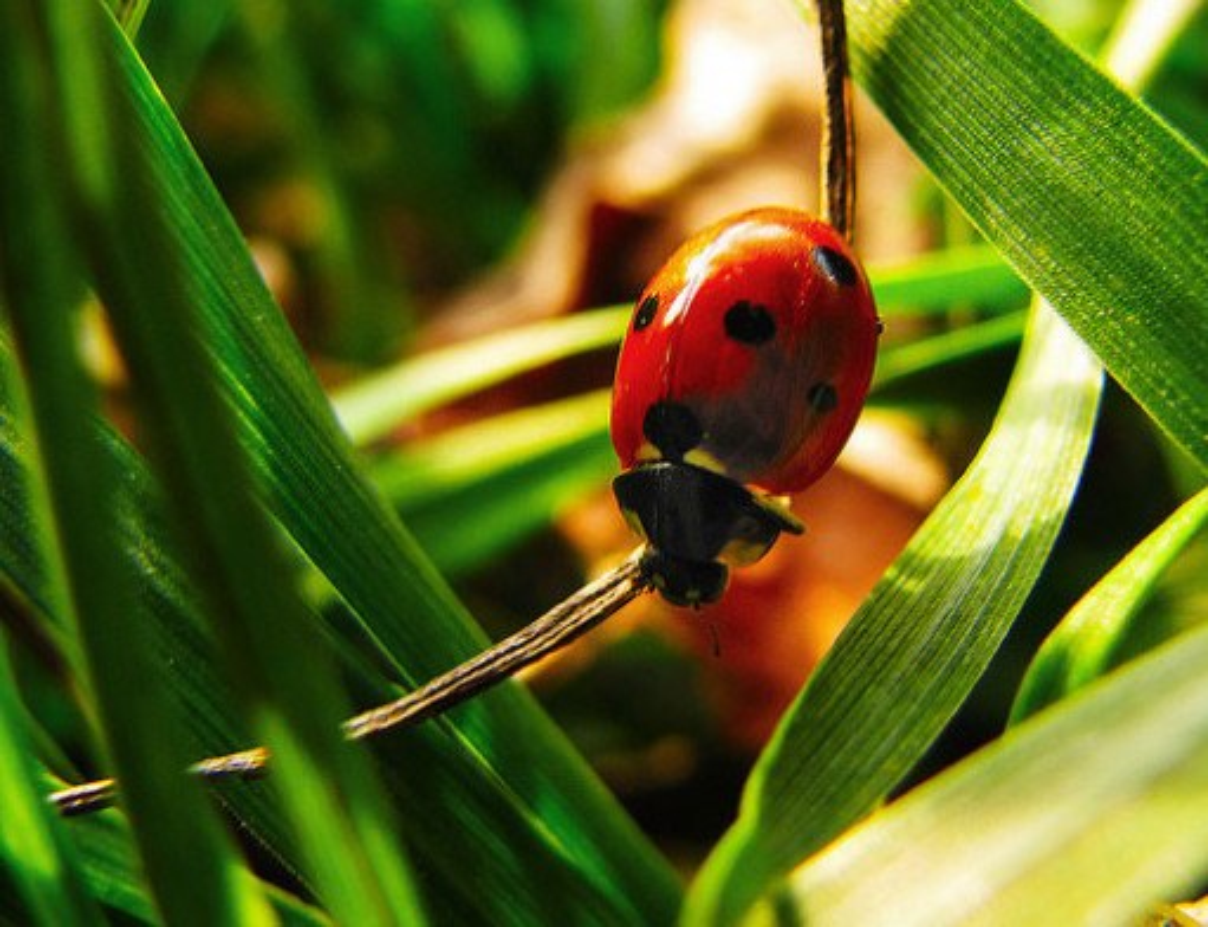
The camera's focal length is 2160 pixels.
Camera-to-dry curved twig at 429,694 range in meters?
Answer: Maybe 0.040 m.
